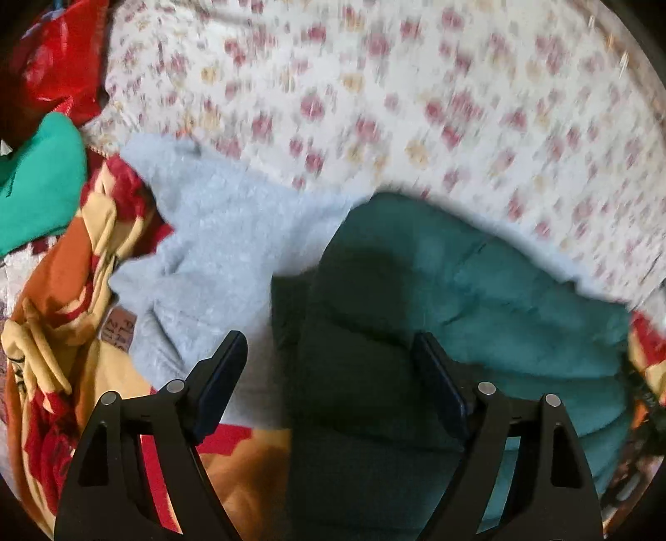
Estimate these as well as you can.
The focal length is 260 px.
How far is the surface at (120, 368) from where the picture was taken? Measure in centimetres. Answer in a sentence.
Relative to the camera, the surface at (120, 368) sits at a depth of 15.0 centimetres.
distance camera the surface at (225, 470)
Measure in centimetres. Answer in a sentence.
The distance from the camera to the surface at (225, 470) comes out to 12.4 centimetres.
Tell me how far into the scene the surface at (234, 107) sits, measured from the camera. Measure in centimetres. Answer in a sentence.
The camera sees the surface at (234, 107) at a depth of 22.6 centimetres.
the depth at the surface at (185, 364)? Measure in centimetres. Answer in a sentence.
The camera sees the surface at (185, 364) at a depth of 15.9 centimetres.
